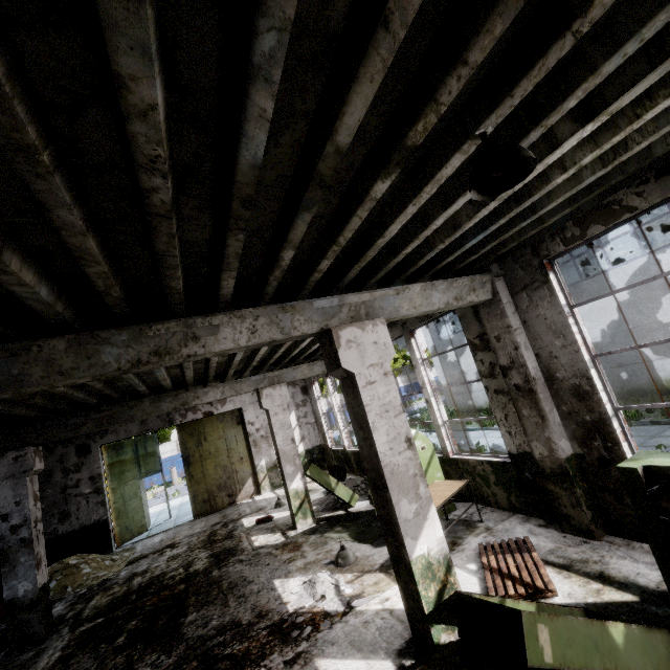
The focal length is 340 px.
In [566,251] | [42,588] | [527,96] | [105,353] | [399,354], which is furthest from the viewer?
[399,354]

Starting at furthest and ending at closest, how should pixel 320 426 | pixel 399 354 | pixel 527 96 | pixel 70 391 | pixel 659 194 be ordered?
pixel 399 354 > pixel 320 426 > pixel 70 391 > pixel 659 194 > pixel 527 96

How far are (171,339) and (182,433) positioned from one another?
12515 millimetres

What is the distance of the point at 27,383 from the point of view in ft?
10.4

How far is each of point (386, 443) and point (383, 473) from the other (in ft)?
1.16

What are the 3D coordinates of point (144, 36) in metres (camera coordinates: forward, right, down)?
(1.24, -0.70, -1.11)

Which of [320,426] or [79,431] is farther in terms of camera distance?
[320,426]

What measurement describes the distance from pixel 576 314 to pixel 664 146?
2303mm

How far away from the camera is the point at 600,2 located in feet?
5.33

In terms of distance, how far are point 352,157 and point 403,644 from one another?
5364 millimetres

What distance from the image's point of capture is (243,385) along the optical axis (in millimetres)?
9609

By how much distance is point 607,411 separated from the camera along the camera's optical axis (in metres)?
4.72

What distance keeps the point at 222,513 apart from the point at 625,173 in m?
15.2

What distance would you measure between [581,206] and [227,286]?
4737mm

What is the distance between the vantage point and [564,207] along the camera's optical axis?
4.25 m

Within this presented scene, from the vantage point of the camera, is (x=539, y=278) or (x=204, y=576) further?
(x=204, y=576)

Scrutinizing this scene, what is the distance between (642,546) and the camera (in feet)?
14.9

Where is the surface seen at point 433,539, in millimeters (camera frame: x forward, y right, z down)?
(4043, 1194, 2470)

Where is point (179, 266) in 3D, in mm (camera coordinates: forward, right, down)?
(2965, -1376, -607)

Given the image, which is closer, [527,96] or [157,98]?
[157,98]

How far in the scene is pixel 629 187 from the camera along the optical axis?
405 centimetres

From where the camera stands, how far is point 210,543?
9.99 metres

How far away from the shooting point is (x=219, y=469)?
14.6 m
